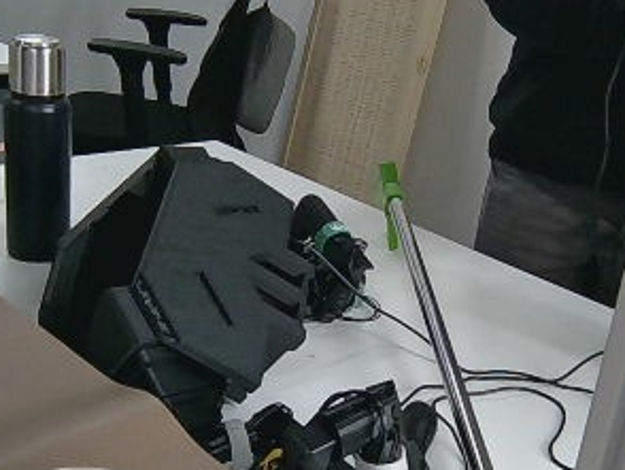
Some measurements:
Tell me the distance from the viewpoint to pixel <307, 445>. 63.1 cm
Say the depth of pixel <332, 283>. 103.9 cm
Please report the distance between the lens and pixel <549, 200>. 129.6 cm
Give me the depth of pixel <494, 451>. 84.0 cm
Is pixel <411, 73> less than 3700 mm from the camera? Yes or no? yes
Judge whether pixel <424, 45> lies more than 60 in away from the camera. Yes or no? yes
